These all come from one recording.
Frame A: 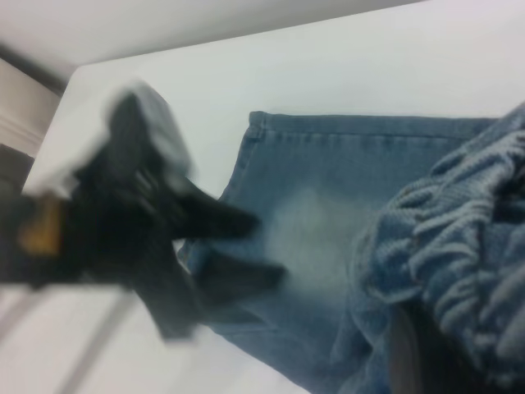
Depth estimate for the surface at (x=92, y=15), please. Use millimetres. 781 mm.
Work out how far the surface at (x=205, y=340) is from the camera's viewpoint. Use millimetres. 494 mm.
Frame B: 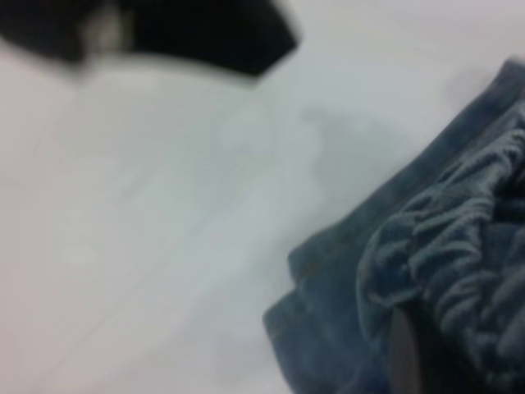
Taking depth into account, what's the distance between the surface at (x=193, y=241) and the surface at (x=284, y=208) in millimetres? 72 mm.
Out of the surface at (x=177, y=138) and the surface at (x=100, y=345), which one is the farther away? The surface at (x=177, y=138).
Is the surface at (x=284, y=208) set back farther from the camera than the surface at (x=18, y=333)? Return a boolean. False
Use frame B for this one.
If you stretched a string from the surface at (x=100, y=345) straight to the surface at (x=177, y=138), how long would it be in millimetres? 173 mm.
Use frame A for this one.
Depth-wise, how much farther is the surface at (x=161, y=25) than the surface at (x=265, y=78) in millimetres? 161 mm.
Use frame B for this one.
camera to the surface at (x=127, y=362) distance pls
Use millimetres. 339 mm.
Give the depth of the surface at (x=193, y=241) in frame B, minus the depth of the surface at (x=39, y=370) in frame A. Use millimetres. -325 mm.
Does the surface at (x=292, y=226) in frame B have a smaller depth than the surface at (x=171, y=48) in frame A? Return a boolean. True
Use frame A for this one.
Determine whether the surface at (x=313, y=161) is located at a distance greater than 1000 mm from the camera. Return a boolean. False
